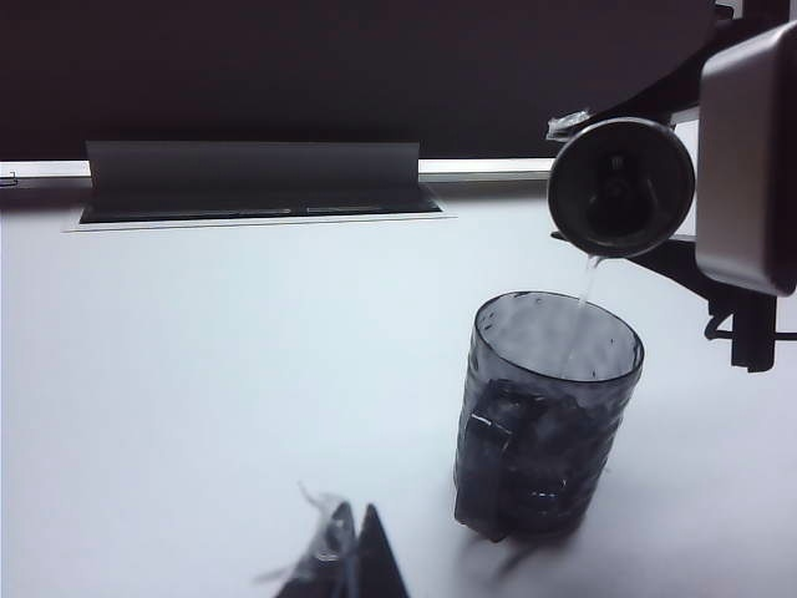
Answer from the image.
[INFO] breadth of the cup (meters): 0.070
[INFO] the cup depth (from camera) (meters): 0.235
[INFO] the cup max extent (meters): 0.122
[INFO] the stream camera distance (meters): 0.516
